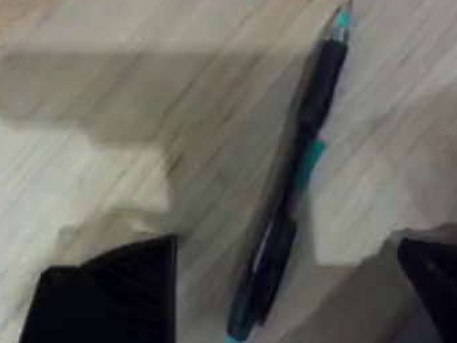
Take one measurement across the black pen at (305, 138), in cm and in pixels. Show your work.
Actual size ≈ 14.7 cm
Endpoints: (242, 341), (348, 2)
Apparent size = √((348 − 242)² + (341 − 2)²) = 355 px
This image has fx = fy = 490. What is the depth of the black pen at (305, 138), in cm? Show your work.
Distance from the camera = focal length × actual size / apparent size = 490 × 14.7 / 355 = 20.3 cm
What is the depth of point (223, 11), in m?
0.20
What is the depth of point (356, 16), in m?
0.20
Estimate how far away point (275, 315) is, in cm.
21.4
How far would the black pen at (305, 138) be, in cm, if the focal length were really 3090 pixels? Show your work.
Distance from the camera = focal length × actual size / apparent size = 3090 × 14.7 / 355 = 128.0 cm
